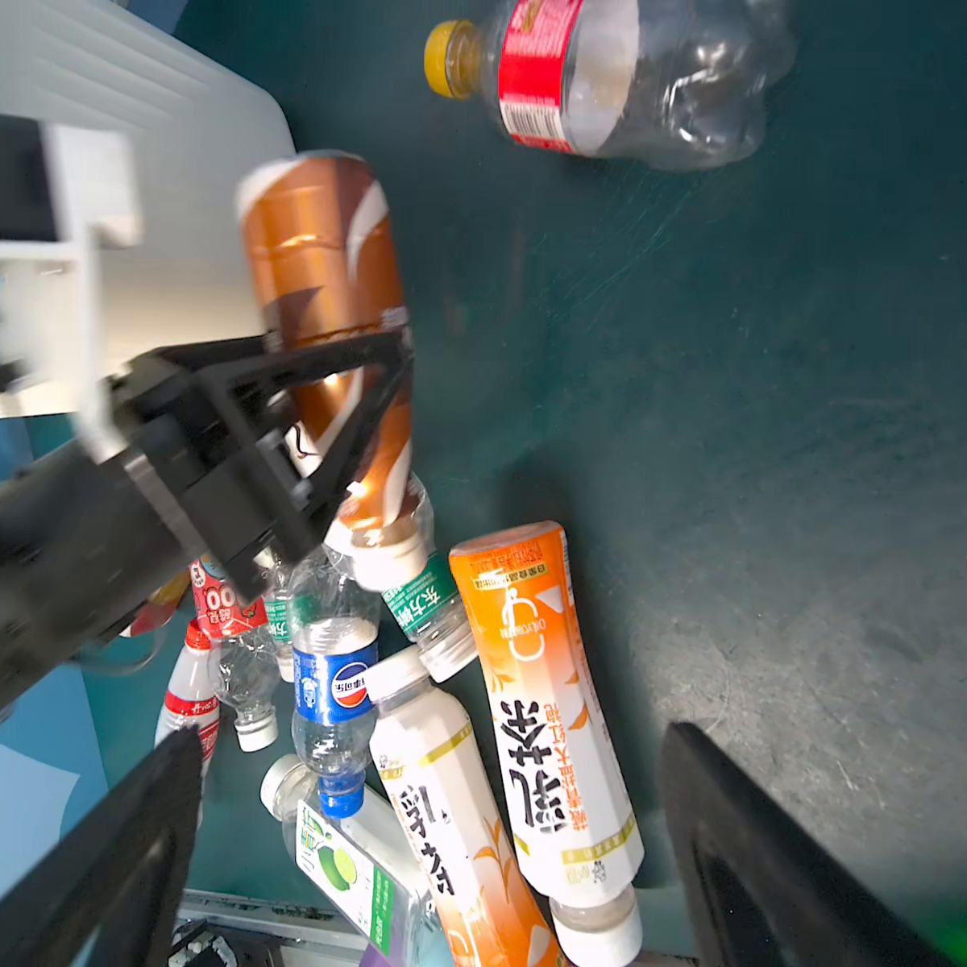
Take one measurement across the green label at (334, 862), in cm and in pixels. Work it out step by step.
Real size ≈ 9.0 cm
Edge pixels: (296, 823), (392, 922)
Size in the image = √((392 − 296)² + (922 − 823)²) = 138 px
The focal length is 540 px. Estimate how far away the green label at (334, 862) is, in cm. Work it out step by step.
Depth = focal length × real size ÷ size in the image = 540 × 9.0 ÷ 138 = 35.2 cm
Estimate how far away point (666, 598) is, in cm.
25.9
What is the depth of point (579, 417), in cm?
27.8
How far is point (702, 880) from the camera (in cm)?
8.3
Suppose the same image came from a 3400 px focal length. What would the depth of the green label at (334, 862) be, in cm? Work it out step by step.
Depth = focal length × real size ÷ size in the image = 3400 × 9.0 ÷ 138 = 221.7 cm
